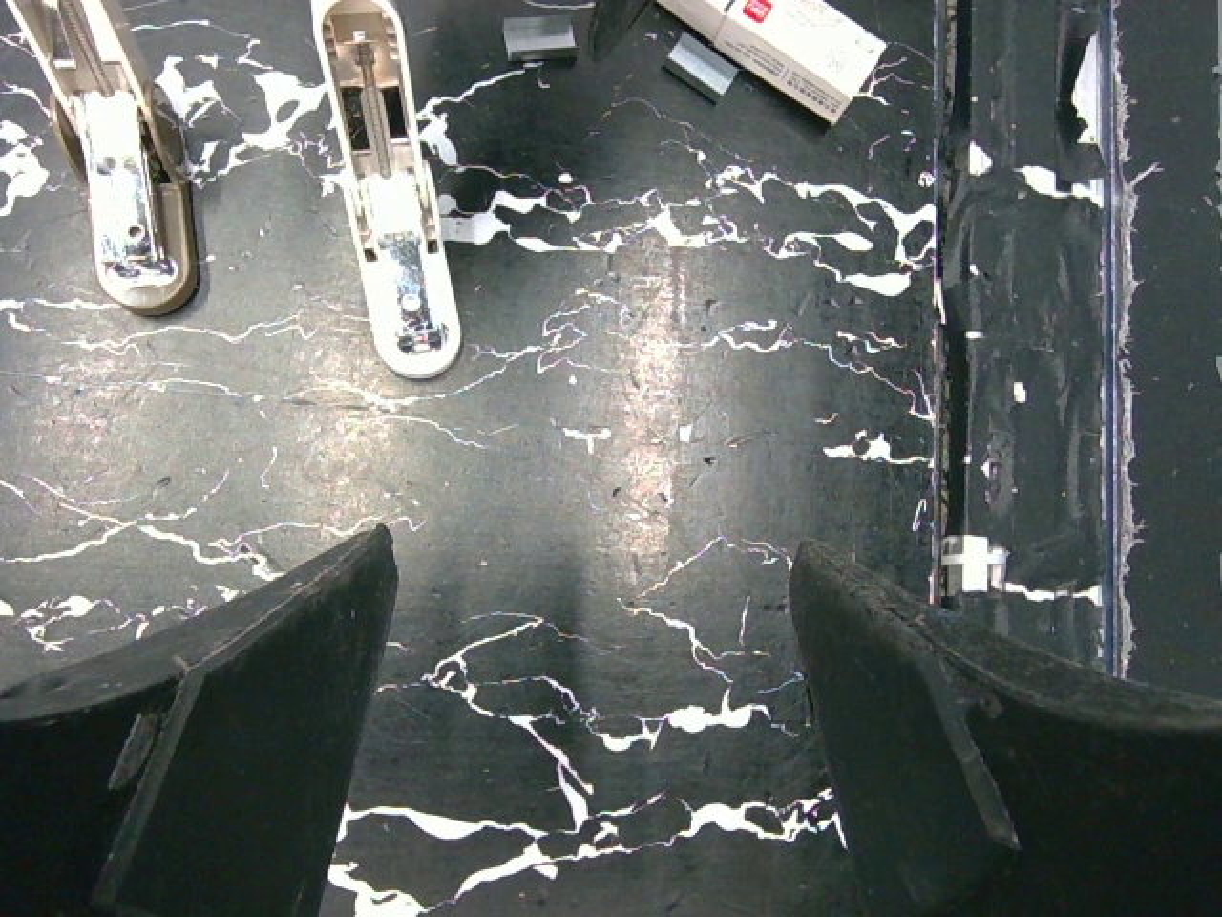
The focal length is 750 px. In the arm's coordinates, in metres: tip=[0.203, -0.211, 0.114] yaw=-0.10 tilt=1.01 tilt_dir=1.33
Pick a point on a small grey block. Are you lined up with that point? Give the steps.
Small grey block: pixel (694, 62)
Going straight down, the gripper lands at: (528, 558)
Gap right in the image ≈ 0.057 m
Gap up in the image ≈ 0.181 m
Image right, in the arm's axes = (cos(yaw), sin(yaw)) = (cos(-0.10), sin(-0.10)) = (0.995, -0.100)
Image up, in the arm's axes = (-sin(yaw), cos(yaw)) = (0.100, 0.995)
Move = gap right · image right + gap up · image up = 0.057 · (0.995, -0.100) + 0.181 · (0.100, 0.995) = (0.075, 0.174) m
Target = tip + move = (0.203, -0.211) + (0.075, 0.174) = (0.278, -0.037) m
Distance to move = √(0.075² + 0.174²) = 0.189 m
Lined up (within 0.02 m)? 0.189 ≥ 0.02, so no
